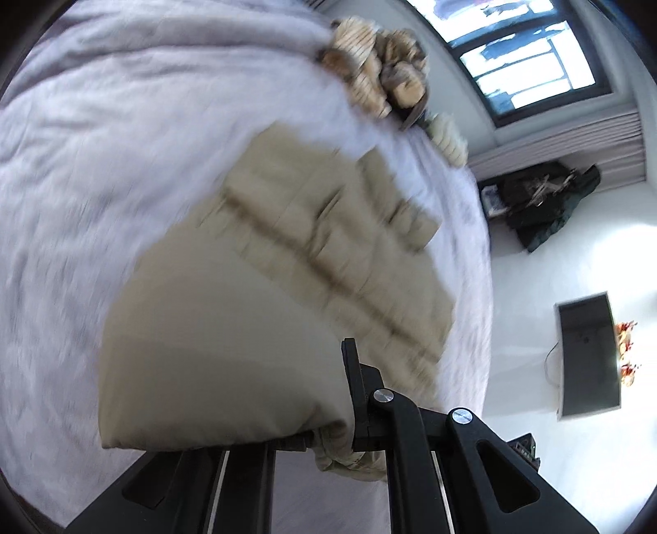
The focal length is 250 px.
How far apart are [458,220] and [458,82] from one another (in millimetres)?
1200

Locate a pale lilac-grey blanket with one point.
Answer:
(123, 136)

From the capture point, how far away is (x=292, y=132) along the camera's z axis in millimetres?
337

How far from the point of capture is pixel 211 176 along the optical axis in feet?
0.95

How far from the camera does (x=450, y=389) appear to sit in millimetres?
560

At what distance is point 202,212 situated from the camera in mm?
254

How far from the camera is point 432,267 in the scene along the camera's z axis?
547mm

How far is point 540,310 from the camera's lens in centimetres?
127.2

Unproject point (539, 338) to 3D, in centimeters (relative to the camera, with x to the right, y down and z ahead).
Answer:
(136.6, 38.4, 119.3)

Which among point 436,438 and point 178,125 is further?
point 178,125

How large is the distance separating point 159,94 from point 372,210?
1.344 feet

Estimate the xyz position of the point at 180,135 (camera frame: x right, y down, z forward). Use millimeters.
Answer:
(-203, -198, 264)

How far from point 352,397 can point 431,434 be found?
0.03 meters

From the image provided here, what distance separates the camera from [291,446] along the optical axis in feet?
0.22

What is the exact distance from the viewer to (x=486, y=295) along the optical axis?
0.90 metres

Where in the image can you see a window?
[530, 54]

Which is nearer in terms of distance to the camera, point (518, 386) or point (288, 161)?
point (288, 161)

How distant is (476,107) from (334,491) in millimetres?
2086

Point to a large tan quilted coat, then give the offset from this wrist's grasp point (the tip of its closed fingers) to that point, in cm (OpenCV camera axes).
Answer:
(329, 230), offset (0.1, -10.1, 21.3)

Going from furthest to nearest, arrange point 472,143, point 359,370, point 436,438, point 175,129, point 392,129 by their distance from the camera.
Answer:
point 472,143
point 392,129
point 175,129
point 359,370
point 436,438
